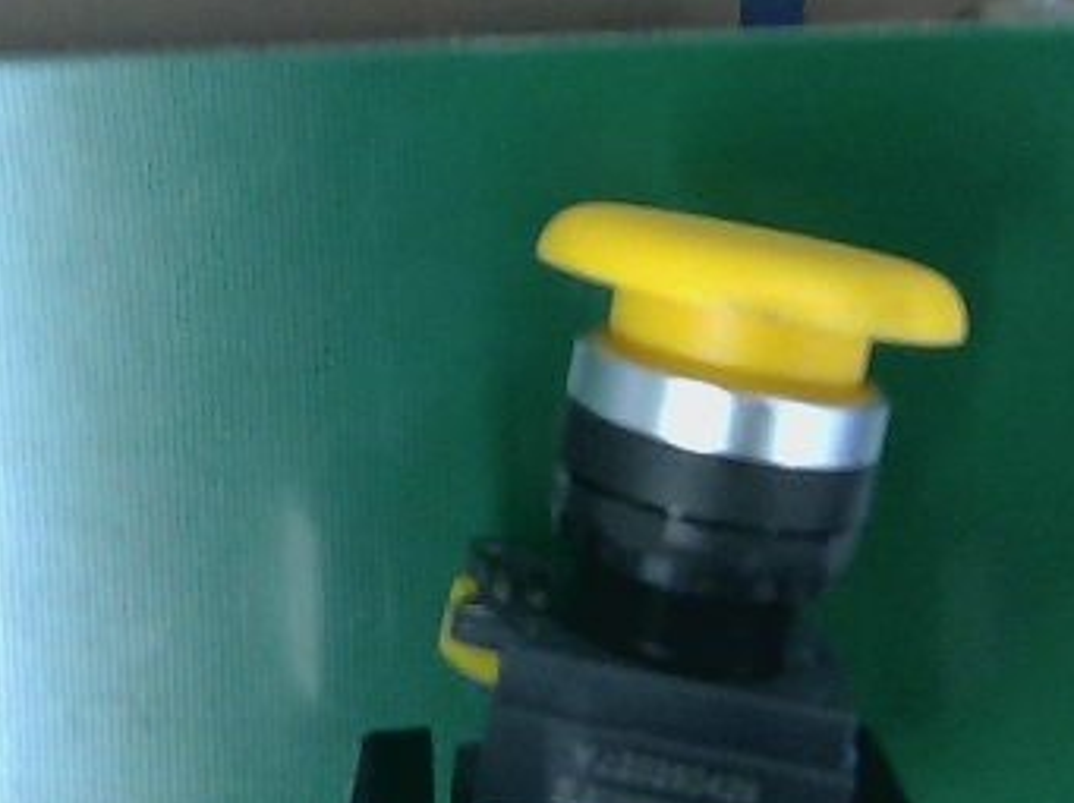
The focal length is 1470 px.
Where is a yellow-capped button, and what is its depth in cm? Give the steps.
Pixel: (729, 303)
Edge pixels: (733, 384), (764, 227)
Size in the image = sqrt((764 - 733)^2 + (384 - 227)^2) = 160 px
True size ≈ 1.5 cm
Depth = focal length * true size / size in the image = 1470 * 1.5 / 160 = 13.8 cm
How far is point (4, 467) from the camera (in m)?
0.18
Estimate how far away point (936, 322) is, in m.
0.13
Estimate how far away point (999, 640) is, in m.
0.17
